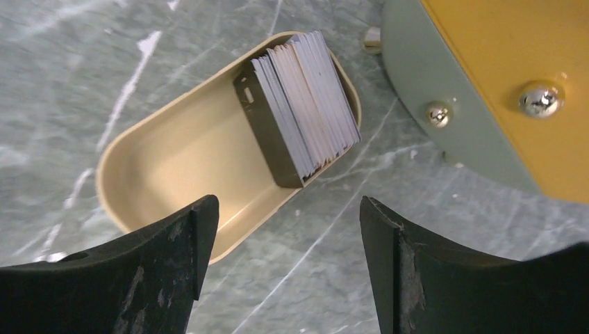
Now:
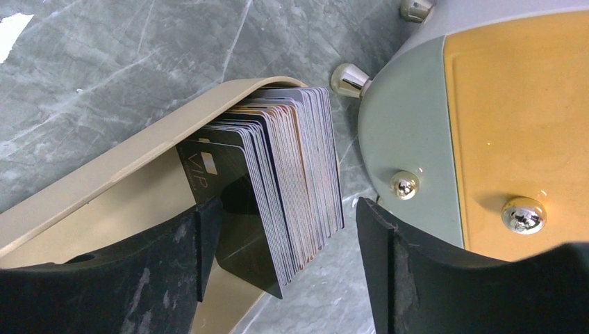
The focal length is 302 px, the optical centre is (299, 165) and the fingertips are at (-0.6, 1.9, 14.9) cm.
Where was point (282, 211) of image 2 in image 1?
[293, 116]
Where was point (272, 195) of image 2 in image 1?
[283, 104]
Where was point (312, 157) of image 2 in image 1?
[315, 79]
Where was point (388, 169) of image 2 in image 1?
[422, 106]
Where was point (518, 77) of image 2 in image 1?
out of view
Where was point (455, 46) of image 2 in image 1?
out of view
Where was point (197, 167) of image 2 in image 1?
[248, 102]
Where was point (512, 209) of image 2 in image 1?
[524, 95]
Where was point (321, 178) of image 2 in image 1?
[328, 95]
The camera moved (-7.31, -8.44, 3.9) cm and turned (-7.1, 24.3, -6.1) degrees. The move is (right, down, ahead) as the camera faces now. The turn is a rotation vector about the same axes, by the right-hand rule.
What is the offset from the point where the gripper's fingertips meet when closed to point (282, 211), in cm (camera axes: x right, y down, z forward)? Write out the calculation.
Match in image 1: (293, 116)
Lens distortion: small
Without the rotation = (293, 116) rotated by (7.1, -24.3, 6.1) degrees = (162, 61)
Parallax in y = 61 - 211 = -150 px
Pixels from centre = 61 - 165 = -104 px
Depth = (focal length · move down - pixels from centre · move ahead) / parallax = (302 · (-8.44) - (-104) · 3.9) / (-150) = (-2548.88 - (-405.6)) / (-150) = -2143.28 / (-150) = 14.3 cm
Right of the camera = (x - centre x) · depth / focal length = (282 - 299) · 14.3 / 302 = -0.8 cm
Down from the camera = (y - centre y) · depth / focal length = (211 - 165) · 14.3 / 302 = 2.2 cm
From the fingertips = (right, down, depth) - fingertips = (-0.8, 2.2, 14.3) - (-0.6, 1.9, 14.9) = (-0.2, 0.3, -0.6) cm
Between the fingers? yes
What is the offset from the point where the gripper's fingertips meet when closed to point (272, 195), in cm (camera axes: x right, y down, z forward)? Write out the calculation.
Match in image 1: (283, 104)
Lens distortion: small
Without the rotation = (283, 104) rotated by (7.1, -24.3, 6.1) degrees = (150, 44)
Parallax in y = 44 - 195 = -151 px
Pixels from centre = 44 - 165 = -121 px
Depth = (focal length · move down - pixels from centre · move ahead) / parallax = (302 · (-8.44) - (-121) · 3.9) / (-151) = (-2548.88 - (-471.9)) / (-151) = -2076.98 / (-151) = 13.8 cm
Right of the camera = (x - centre x) · depth / focal length = (272 - 299) · 13.8 / 302 = -1.2 cm
Down from the camera = (y - centre y) · depth / focal length = (195 - 165) · 13.8 / 302 = 1.4 cm
From the fingertips = (right, down, depth) - fingertips = (-1.2, 1.4, 13.8) - (-0.6, 1.9, 14.9) = (-0.6, -0.5, -1.1) cm
Between the fingers? maybe
